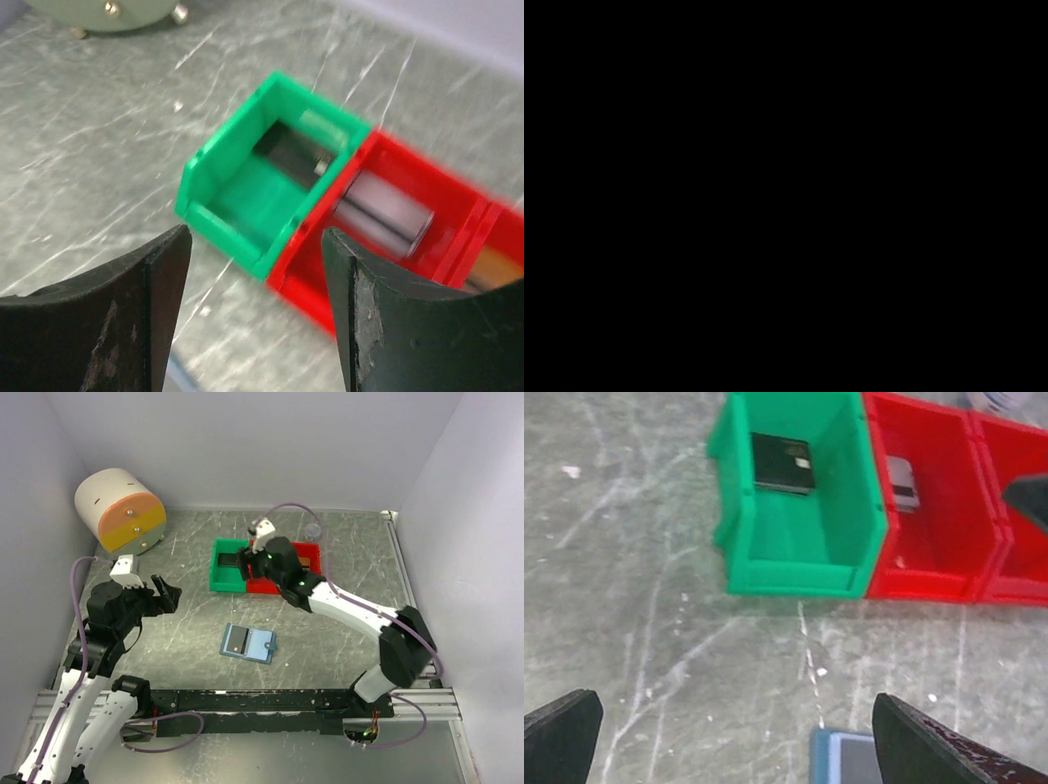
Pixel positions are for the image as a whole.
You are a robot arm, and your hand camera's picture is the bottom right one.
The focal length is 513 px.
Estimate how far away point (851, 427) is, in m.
0.435
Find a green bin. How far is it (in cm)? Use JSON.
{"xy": [795, 567], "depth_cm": 39.8}
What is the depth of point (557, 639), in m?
0.362
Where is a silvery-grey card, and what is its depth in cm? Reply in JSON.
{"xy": [901, 479], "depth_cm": 52.1}
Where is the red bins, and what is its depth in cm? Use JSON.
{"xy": [932, 581], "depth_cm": 44.7}
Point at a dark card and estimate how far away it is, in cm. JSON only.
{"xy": [782, 464], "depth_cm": 47.0}
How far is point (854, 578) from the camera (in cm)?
41.7
